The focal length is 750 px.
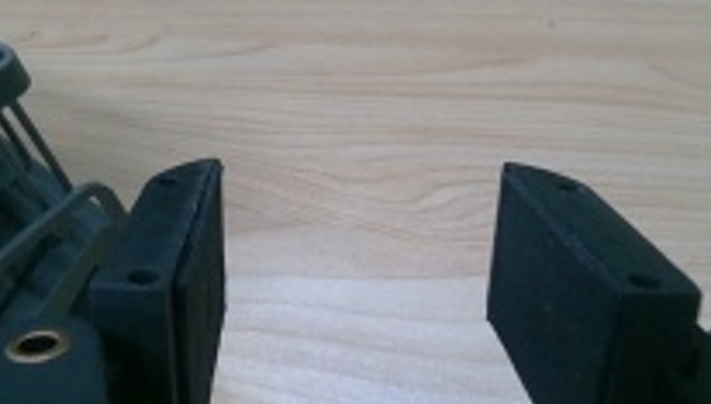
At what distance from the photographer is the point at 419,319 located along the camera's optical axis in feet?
0.733

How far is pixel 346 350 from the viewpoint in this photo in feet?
0.725

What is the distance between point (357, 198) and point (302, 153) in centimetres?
3.4

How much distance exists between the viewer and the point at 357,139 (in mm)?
282

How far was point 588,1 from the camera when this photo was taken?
31.1cm

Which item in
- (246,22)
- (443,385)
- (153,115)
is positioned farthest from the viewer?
(246,22)

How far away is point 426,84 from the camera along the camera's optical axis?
295mm

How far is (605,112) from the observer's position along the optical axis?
266 mm

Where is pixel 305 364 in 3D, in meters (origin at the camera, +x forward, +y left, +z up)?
(0.220, 0.015, -0.048)

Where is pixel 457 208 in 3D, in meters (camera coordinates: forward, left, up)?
(0.250, -0.033, -0.002)

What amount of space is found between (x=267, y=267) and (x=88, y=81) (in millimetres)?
161

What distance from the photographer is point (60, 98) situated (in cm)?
34.4

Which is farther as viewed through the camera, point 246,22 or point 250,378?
point 246,22

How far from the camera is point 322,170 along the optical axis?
27.4 cm

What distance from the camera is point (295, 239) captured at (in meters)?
0.254

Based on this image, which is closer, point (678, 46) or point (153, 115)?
point (678, 46)

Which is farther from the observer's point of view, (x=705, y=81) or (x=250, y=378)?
(x=705, y=81)

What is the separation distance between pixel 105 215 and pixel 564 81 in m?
0.170

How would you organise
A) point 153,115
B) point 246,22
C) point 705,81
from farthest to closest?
point 246,22 > point 153,115 > point 705,81

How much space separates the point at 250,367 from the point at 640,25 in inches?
7.71

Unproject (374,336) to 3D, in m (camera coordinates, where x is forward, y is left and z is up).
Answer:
(0.222, -0.005, -0.040)

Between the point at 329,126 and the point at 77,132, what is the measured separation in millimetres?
117

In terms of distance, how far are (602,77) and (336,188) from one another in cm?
10.5
